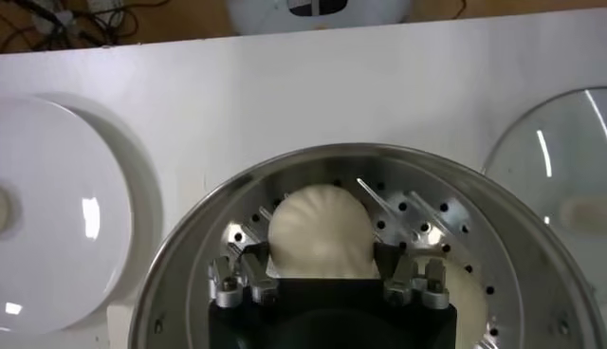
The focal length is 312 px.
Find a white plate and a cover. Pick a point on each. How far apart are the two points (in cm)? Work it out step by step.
White plate: at (57, 218), depth ~ 43.0 cm
Cover: at (560, 181), depth ~ 38.2 cm
Difference in the image plane ~ 66.5 cm
Depth difference = 43.0 - 38.2 = 4.8 cm
Straight-line distance = sqrt(difference in the image plane**2 + depth difference**2) = sqrt(66.5**2 + 4.8**2) = 66.7 cm
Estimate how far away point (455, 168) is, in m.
0.177
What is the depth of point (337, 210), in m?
0.231
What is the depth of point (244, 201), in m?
0.258
